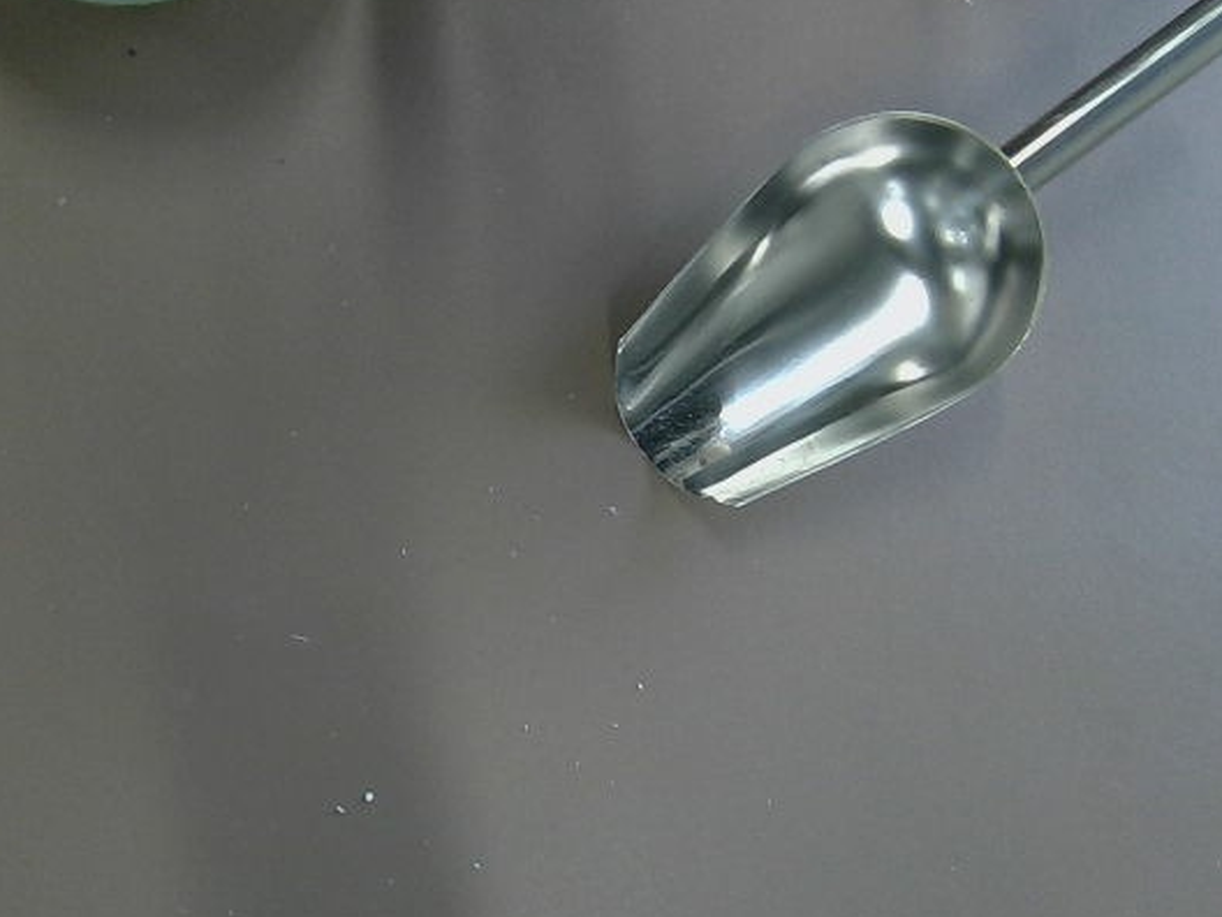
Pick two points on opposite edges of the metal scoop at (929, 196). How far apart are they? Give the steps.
Real size ≈ 8.9 cm
Opposite edges: (860, 118), (1035, 315)
Size in the image = √((1035 − 860)² + (315 − 118)²) = 264 px
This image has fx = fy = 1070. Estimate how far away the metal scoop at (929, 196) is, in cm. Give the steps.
Distance = focal length × real size / size in the image = 1070 × 8.9 / 264 = 36.1 cm
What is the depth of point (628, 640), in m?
0.382
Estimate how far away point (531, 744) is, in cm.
38.0
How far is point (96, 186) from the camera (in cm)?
37.8
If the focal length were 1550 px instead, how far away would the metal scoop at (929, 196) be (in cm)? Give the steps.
Distance = focal length × real size / size in the image = 1550 × 8.9 / 264 = 52.3 cm
